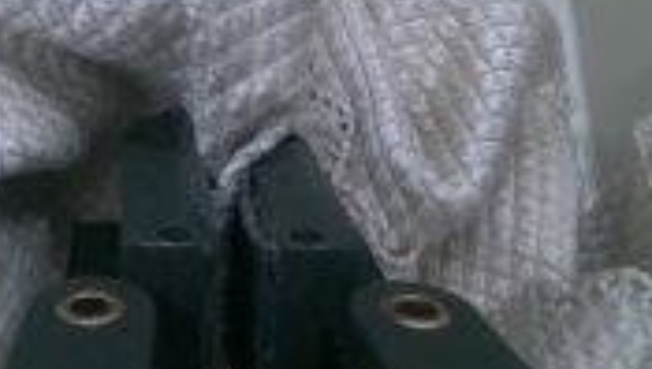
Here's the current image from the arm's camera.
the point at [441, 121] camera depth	10.8 cm
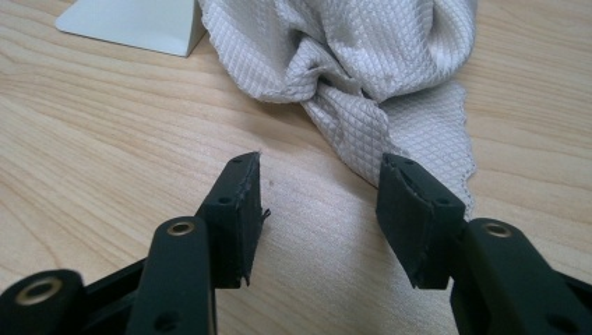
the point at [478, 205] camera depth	11.7 cm
